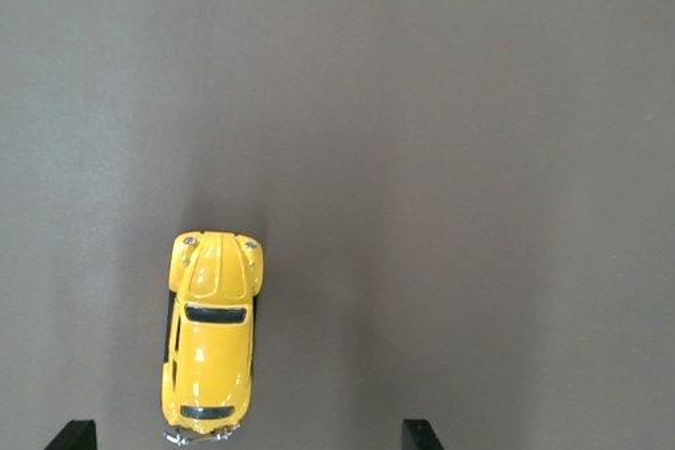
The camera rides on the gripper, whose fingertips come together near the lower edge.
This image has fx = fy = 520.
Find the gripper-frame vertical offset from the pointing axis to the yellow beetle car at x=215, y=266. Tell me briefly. You need 1.5 in up.
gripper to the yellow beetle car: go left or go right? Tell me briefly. Going by the photo, left.
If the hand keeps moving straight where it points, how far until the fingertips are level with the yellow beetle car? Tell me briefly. I'd say 3.6 in.
